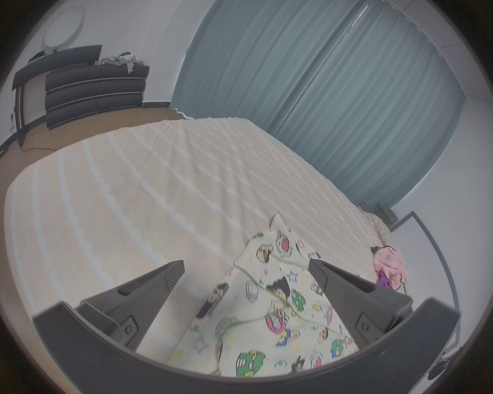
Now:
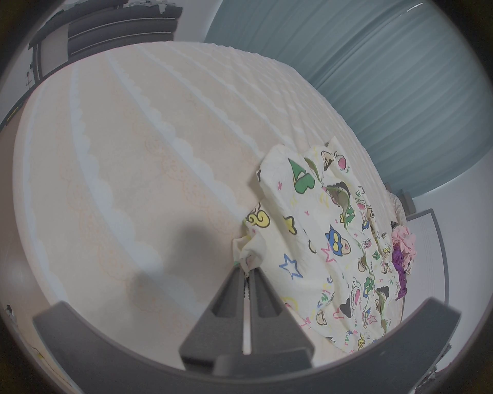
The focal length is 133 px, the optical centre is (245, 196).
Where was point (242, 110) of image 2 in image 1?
[168, 232]
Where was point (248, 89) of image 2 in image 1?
[181, 192]
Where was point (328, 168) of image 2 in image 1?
[270, 257]
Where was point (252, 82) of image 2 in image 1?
[188, 176]
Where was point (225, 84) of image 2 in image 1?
[155, 198]
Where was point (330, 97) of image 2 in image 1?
[289, 139]
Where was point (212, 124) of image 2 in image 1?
[140, 265]
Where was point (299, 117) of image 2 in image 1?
[239, 202]
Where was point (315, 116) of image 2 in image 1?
[264, 183]
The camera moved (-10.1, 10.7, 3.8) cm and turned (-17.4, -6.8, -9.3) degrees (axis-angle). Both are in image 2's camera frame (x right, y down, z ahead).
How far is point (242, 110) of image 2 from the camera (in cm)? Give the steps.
Same point in image 1: (168, 232)
Lens distortion: too large to triangulate
Estimated depth ≈ 18.0 cm
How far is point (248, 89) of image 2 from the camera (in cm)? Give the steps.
Same point in image 1: (181, 192)
Lens distortion: too large to triangulate
Estimated depth ≈ 22.2 cm
